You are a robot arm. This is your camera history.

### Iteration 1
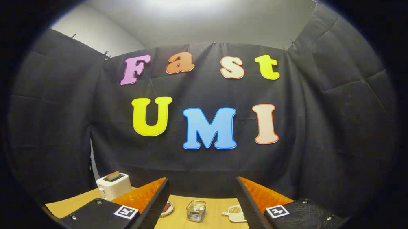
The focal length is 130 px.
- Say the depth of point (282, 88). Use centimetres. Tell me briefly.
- Maybe 79.4 cm.

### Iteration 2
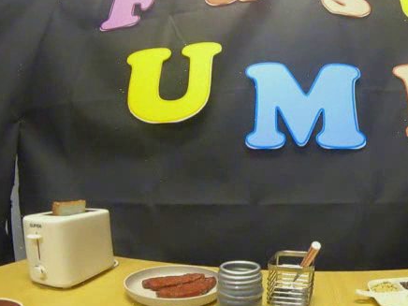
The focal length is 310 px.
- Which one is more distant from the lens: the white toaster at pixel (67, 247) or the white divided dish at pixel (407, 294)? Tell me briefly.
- Probably the white toaster.

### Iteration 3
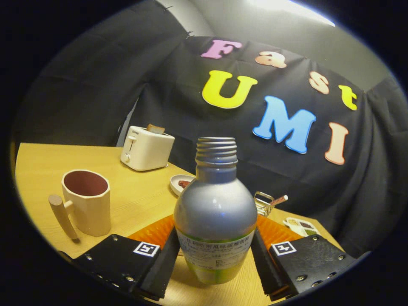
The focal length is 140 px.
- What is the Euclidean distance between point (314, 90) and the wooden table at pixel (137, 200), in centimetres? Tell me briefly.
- Roughly 108.6 cm in a straight line.
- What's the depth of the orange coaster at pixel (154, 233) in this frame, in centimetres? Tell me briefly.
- 9.0 cm from the camera.
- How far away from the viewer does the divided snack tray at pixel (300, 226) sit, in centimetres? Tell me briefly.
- Estimated at 35.1 cm.
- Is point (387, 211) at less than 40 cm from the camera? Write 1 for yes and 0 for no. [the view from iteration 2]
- 0
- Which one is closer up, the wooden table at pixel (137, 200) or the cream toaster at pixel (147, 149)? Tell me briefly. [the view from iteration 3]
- It's the wooden table.
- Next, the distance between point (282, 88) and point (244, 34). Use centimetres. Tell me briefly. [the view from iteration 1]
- 185.2 cm or so.
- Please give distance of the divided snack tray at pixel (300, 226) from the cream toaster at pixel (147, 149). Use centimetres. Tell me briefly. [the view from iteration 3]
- Just about 65.5 cm.
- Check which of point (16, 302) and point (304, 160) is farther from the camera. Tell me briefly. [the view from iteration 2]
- Point (304, 160) sits farther back.
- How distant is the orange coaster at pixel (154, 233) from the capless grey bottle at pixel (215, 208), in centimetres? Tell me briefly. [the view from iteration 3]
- About 6.1 cm.
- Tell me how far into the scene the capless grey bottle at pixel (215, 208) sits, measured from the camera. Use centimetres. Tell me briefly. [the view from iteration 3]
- 7.9 cm, roughly.
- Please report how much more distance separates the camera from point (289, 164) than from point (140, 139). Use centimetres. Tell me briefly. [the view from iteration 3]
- That's about 16.8 cm.
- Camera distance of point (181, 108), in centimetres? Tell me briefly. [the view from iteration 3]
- I'd say 80.1 cm.
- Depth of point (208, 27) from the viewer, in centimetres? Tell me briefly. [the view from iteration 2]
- 93.6 cm from the camera.
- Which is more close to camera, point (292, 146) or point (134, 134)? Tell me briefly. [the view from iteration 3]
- It's point (134, 134).
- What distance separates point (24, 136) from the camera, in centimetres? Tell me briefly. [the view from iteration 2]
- Roughly 106.1 cm from the viewpoint.
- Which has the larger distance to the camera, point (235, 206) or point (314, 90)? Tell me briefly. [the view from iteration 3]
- Point (314, 90) is further.
